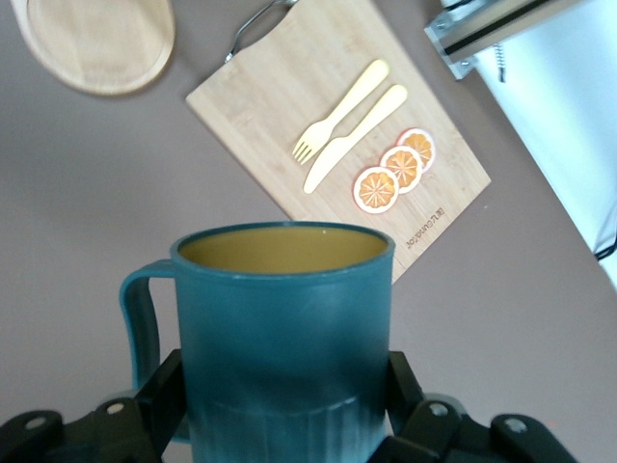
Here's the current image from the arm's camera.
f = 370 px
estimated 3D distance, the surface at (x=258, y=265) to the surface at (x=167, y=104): 0.305 m
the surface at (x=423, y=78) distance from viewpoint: 0.475 m
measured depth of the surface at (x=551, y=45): 0.542 m
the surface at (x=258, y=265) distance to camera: 0.168 m
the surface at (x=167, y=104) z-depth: 0.397 m
